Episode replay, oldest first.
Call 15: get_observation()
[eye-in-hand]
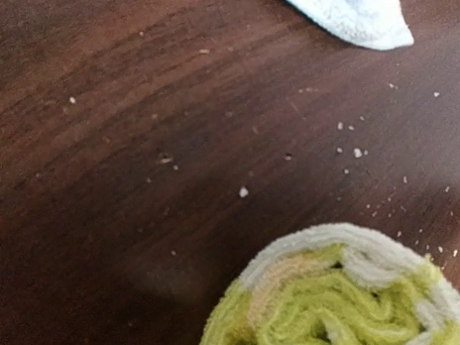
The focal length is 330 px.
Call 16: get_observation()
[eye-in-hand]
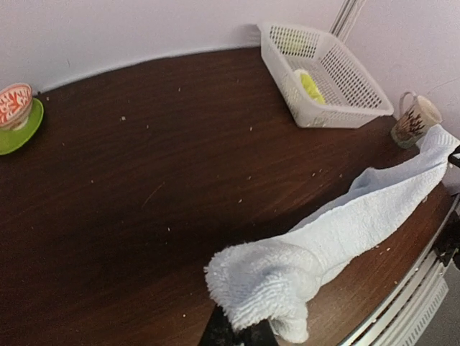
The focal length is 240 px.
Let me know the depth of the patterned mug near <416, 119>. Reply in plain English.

The camera sees the patterned mug near <416, 119> at a depth of 0.487 m.

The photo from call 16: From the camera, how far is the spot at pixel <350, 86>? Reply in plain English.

The camera sees the spot at pixel <350, 86> at a depth of 0.570 m.

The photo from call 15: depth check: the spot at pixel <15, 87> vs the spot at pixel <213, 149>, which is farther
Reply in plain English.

Between the spot at pixel <213, 149> and the spot at pixel <15, 87>, the one that lies farther from the camera is the spot at pixel <213, 149>.

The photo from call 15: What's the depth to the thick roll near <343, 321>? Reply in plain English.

Along the camera's viewing axis, the thick roll near <343, 321> is 0.074 m out.

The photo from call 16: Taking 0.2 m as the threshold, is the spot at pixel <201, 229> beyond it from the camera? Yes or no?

yes

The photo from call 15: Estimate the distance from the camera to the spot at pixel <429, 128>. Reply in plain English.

Relative to the camera, the spot at pixel <429, 128> sits at a depth of 0.179 m.

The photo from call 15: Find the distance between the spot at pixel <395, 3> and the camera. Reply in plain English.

The range from the camera to the spot at pixel <395, 3> is 0.145 m.

